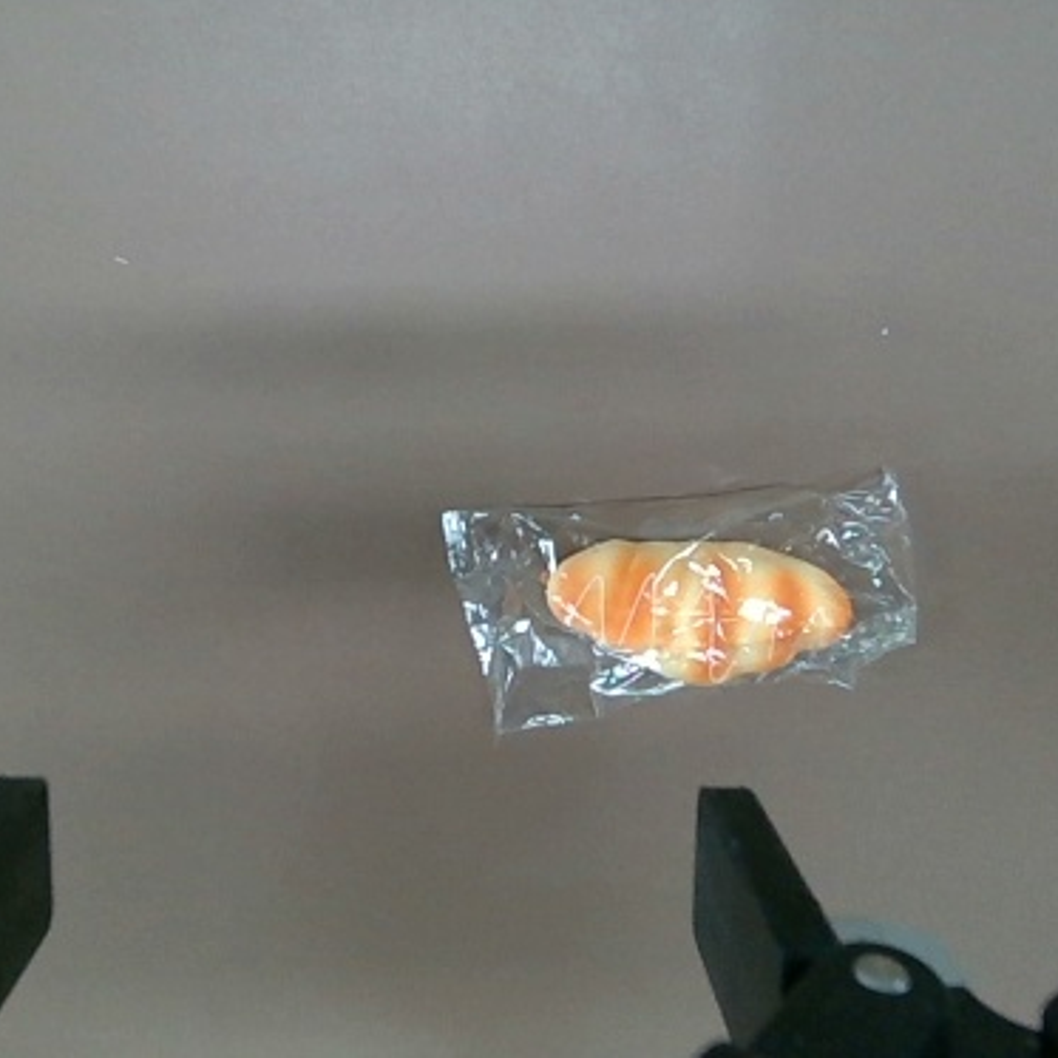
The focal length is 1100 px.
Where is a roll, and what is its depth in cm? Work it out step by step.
Position in the image: (690, 605)
Edge pixels: (466, 621), (912, 574)
Apparent size = sqrt((912 - 466)^2 + (621 - 574)^2) = 448 px
Actual size ≈ 20.2 cm
Distance = focal length * actual size / apparent size = 1100 * 20.2 / 448 = 49.6 cm
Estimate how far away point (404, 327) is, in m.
0.486
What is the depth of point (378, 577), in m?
0.508
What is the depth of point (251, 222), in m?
0.478
